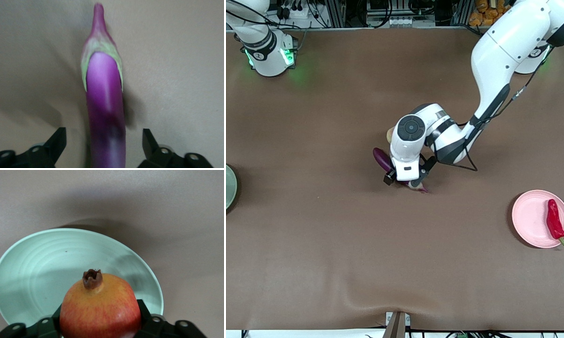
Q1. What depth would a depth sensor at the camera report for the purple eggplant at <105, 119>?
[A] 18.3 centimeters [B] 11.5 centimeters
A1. [B] 11.5 centimeters

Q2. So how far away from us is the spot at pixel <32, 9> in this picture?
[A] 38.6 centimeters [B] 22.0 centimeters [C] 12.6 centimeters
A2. [C] 12.6 centimeters

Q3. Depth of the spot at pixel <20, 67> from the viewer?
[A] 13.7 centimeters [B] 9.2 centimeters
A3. [A] 13.7 centimeters

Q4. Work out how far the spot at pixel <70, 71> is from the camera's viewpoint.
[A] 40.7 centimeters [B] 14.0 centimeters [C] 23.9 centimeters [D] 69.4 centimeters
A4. [B] 14.0 centimeters

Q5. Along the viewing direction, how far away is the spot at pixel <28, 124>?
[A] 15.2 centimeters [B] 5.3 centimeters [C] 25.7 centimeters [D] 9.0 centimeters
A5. [A] 15.2 centimeters

